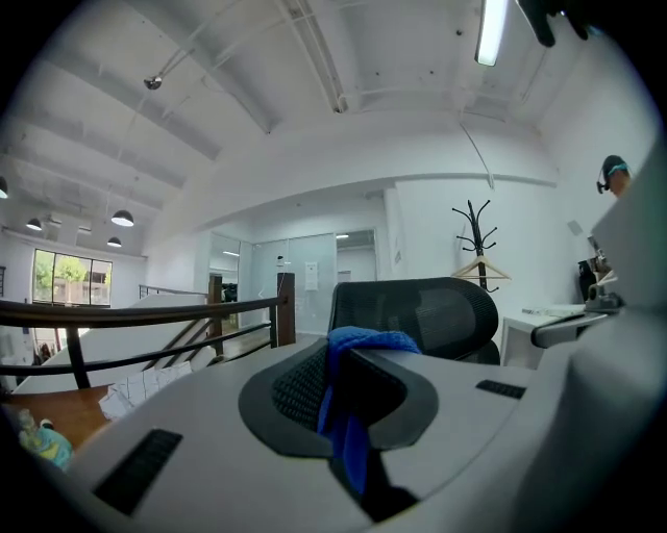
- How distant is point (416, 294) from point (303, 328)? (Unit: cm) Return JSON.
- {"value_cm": 374.7}
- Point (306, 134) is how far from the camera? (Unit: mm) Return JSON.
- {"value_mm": 1792}
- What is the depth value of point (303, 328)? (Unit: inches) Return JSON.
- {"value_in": 141.6}
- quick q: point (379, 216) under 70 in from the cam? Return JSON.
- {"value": false}
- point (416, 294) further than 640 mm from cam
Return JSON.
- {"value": false}
